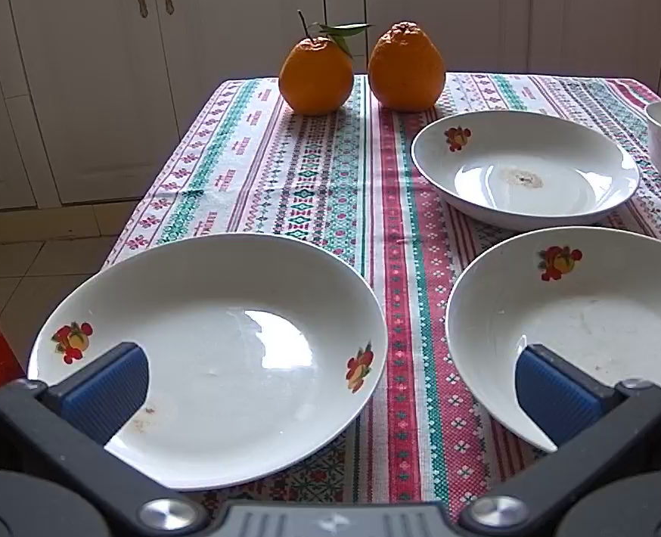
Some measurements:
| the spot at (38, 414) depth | 8.2 cm |
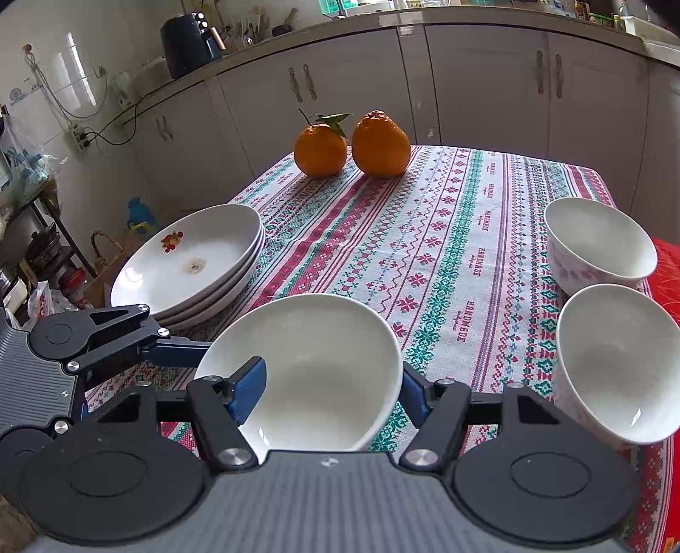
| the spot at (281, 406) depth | 16.9 cm |
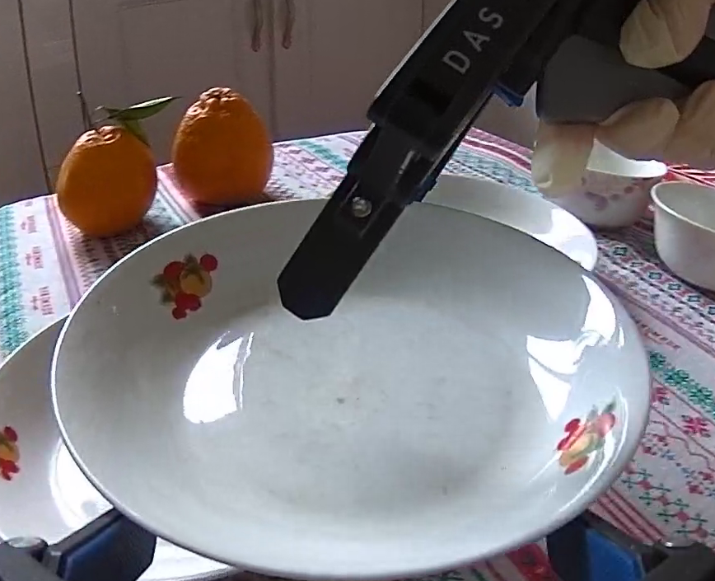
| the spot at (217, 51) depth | 107.5 cm |
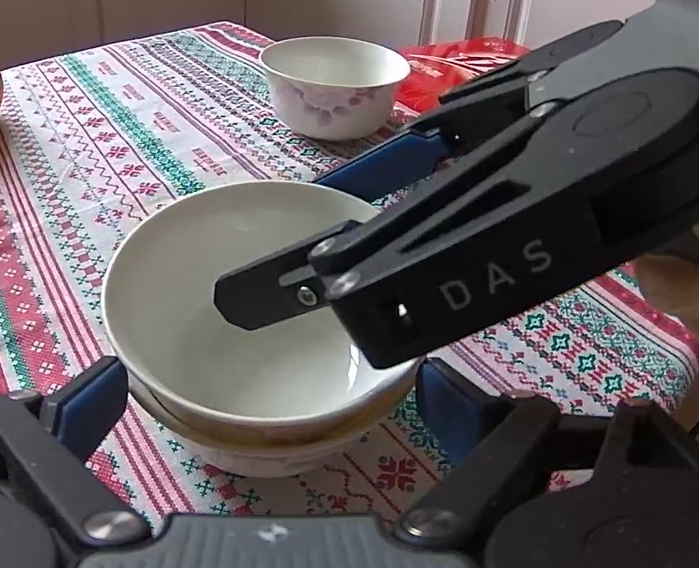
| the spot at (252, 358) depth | 18.7 cm |
